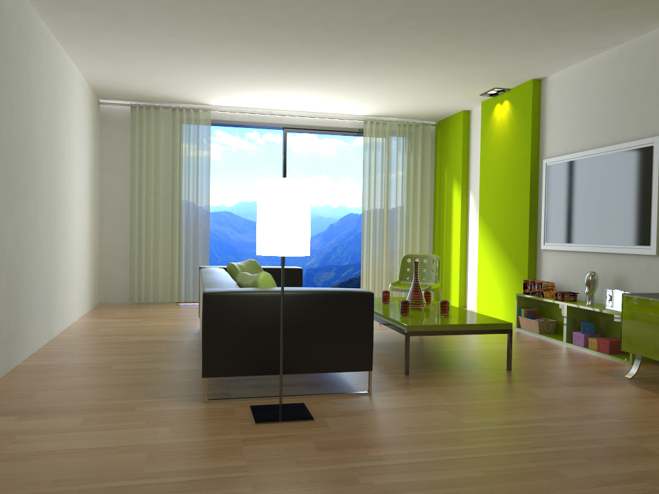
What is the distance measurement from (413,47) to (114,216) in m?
4.49

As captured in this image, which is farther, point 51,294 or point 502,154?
point 502,154

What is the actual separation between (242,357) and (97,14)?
9.87ft

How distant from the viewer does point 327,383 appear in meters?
3.67

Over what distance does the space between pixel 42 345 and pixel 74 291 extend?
1306 mm

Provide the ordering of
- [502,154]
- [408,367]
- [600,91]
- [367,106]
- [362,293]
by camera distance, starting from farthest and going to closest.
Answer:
1. [367,106]
2. [502,154]
3. [600,91]
4. [408,367]
5. [362,293]

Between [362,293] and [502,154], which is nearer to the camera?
[362,293]

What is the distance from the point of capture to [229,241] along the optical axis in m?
13.9

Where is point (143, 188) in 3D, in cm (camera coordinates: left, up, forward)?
(240, 75, 738)

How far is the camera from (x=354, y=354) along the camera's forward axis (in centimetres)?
339

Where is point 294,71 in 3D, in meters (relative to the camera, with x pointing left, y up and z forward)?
(0.36, 1.81, 5.90)

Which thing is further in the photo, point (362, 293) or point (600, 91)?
point (600, 91)

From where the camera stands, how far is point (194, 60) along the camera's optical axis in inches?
219

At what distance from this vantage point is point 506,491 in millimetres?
2159

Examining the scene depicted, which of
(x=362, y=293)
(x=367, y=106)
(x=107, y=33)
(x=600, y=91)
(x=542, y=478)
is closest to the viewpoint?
(x=542, y=478)

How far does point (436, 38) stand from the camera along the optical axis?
4847mm

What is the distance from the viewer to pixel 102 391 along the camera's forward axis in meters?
3.41

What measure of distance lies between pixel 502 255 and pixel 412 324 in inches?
118

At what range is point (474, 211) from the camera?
24.4ft

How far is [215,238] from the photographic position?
13.8 meters

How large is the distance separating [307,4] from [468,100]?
343cm

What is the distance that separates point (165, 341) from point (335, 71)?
3.15 metres

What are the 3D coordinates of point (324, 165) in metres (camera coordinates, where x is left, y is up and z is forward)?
(0.14, 2.03, 14.25)
